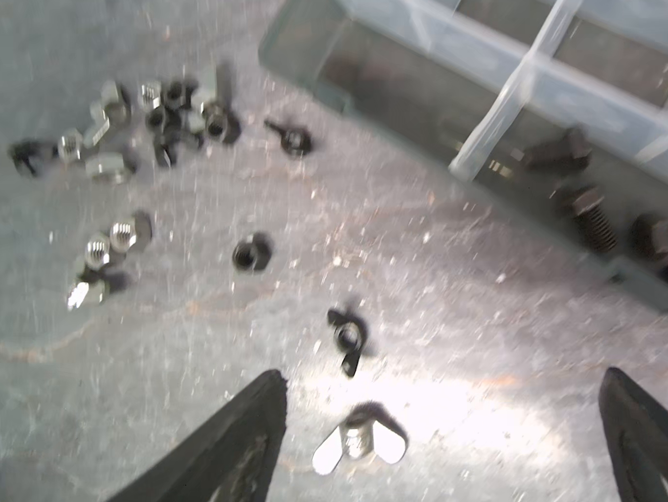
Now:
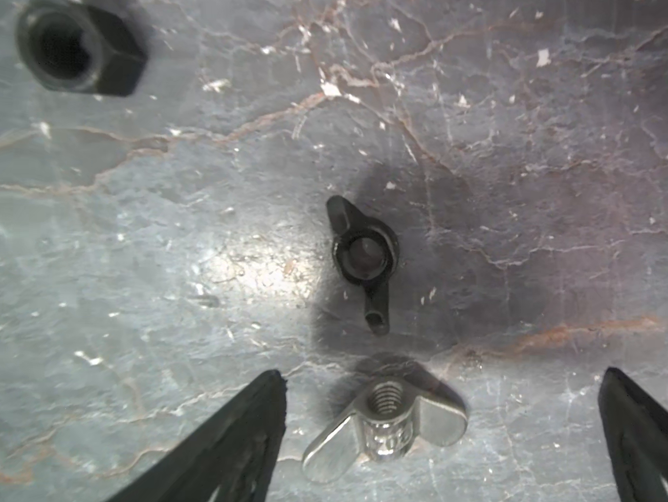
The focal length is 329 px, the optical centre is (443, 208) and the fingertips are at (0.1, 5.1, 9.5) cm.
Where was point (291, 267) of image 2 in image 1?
[317, 347]
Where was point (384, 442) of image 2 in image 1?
[351, 445]
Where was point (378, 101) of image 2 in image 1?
[356, 264]
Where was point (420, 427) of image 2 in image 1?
[374, 442]
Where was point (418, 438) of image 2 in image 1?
[374, 453]
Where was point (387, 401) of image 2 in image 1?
[357, 424]
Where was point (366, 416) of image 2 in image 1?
[344, 428]
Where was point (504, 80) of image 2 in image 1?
[409, 250]
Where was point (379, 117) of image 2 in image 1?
[356, 271]
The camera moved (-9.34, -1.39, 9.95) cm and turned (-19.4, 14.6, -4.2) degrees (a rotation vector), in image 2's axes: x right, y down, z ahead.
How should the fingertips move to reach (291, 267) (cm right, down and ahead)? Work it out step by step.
Match in image 1: (317, 347)
Lens distortion: small
With the camera's turn undone = (317, 347) rotated by (19.4, -14.6, 4.2) degrees = (216, 225)
Disparity in x = 216 - 291 = -75 px
Pixels from centre = 216 - 443 = -227 px
Depth = (focal length * move right - pixels from centre * move ahead) / disparity = (329 * (-9.34) - (-227) * 9.95) / (-75) = (-3072.86 - (-2258.65)) / (-75) = -814.21 / (-75) = 10.9 cm
Right of the camera = (x - centre x) * depth / focal length = (291 - 443) * 10.9 / 329 = -5.0 cm
Down from the camera = (y - centre y) * depth / focal length = (267 - 208) * 10.9 / 329 = 2.0 cm
From the fingertips = (right, down, depth) - fingertips = (-5.0, 2.0, 10.9) - (0.1, 5.1, 9.5) = (-5.1, -3.1, 1.4) cm
Is that point where the fingertips would close? no
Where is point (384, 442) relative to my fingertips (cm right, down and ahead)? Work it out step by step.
Match in image 1: (351, 445)
Lens distortion: small
With the camera's turn undone = (351, 445) rotated by (19.4, -14.6, 4.2) degrees = (262, 310)
Disparity in y = 310 - 442 = -132 px
Pixels from centre = 310 - 208 = 102 px
Depth = (focal length * move down - pixels from centre * move ahead) / disparity = (329 * (-1.39) - 102 * 9.95) / (-132) = (-457.31 - 1014.9) / (-132) = -1472.21 / (-132) = 11.2 cm
Right of the camera ~ -2.0 cm
Down from the camera ~ 7.4 cm
From the fingertips = (right, down, depth) - fingertips = (-2.0, 7.4, 11.2) - (0.1, 5.1, 9.5) = (-2.1, 2.3, 1.7) cm
Is that point where the fingertips would close? no
